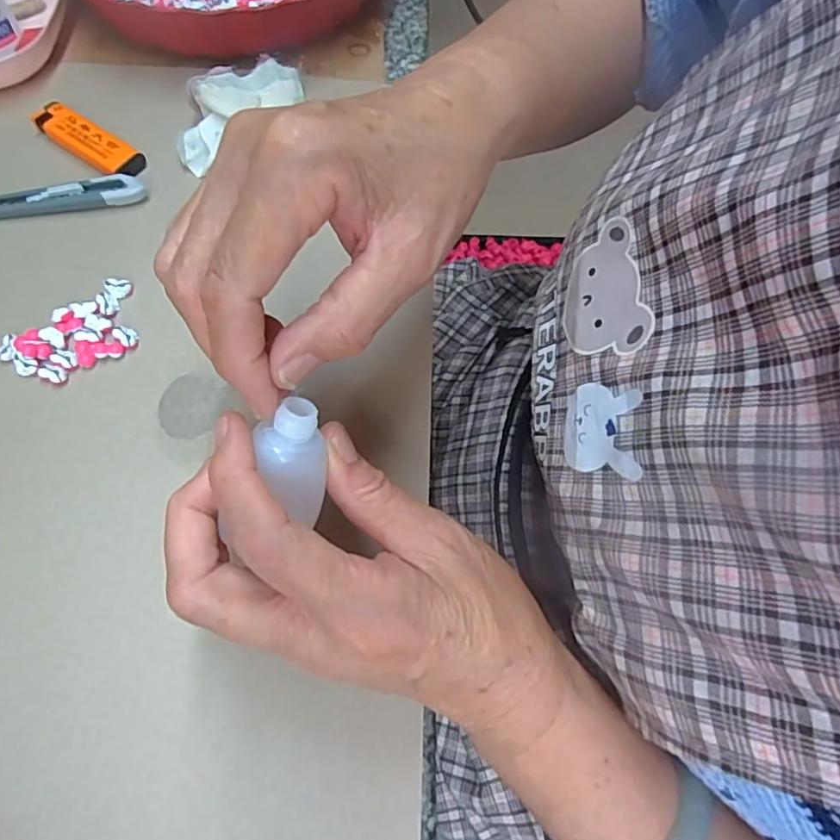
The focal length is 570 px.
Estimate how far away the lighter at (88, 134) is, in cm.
35.9
